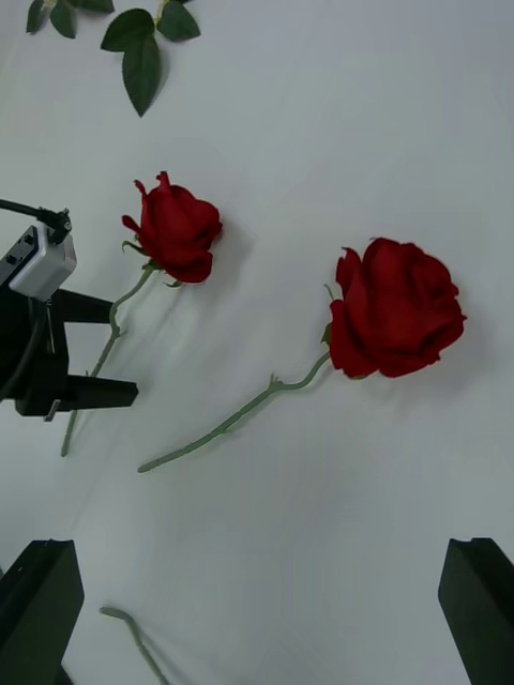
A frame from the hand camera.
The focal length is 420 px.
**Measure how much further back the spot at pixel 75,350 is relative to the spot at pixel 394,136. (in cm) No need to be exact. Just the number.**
15

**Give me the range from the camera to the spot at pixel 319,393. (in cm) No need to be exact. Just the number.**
32

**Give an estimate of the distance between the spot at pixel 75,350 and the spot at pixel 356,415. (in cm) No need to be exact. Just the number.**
31

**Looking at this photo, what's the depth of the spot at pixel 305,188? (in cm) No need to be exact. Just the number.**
34

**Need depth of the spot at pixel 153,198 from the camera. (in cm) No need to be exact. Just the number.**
33

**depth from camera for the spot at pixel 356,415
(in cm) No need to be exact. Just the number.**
31

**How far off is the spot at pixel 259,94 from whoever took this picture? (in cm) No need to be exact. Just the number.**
36

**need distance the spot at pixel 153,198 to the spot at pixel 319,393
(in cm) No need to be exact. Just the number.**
20

